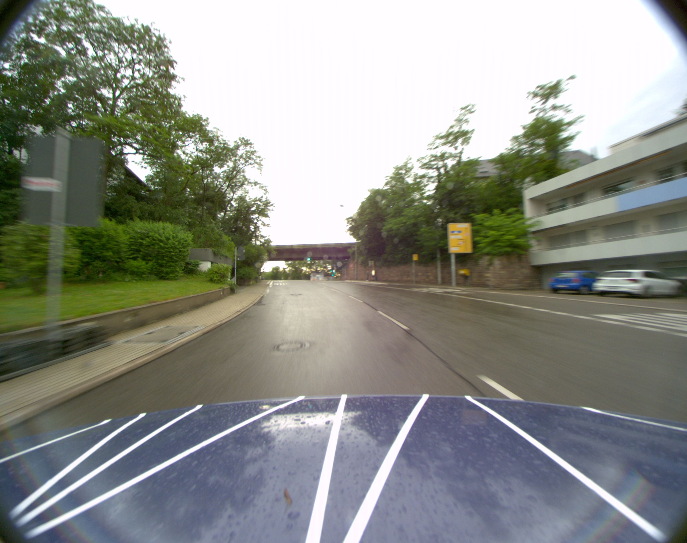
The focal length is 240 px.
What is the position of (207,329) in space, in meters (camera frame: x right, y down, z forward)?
(-4.08, 1.66, 7.18)

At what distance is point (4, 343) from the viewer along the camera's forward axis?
3.94 meters

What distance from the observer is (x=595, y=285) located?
12961 millimetres

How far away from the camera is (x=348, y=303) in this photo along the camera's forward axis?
40.8 feet

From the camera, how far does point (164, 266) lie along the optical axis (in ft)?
45.1

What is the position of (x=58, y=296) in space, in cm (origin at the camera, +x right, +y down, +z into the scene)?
(-1007, 77, 847)

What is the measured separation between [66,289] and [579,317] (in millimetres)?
18863

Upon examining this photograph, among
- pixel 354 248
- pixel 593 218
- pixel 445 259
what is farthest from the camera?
pixel 354 248

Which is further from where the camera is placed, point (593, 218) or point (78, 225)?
point (593, 218)

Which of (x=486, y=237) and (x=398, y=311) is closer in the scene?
(x=398, y=311)

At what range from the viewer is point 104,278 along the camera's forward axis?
43.6 feet

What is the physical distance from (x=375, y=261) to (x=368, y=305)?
3090 centimetres

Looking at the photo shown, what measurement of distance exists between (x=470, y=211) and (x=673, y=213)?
11.2 metres

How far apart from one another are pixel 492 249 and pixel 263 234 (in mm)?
31990

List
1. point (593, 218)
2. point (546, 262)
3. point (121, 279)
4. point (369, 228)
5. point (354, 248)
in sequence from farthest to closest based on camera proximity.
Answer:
point (354, 248) → point (369, 228) → point (546, 262) → point (593, 218) → point (121, 279)

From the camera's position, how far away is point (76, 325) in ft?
17.1

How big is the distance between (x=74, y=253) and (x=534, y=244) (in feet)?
90.1

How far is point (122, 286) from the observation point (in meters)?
11.2

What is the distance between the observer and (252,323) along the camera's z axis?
8.37 m

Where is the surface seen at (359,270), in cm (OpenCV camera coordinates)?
(294, -81, 4933)

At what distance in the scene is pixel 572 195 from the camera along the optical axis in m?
18.4

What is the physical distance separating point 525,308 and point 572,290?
8183mm
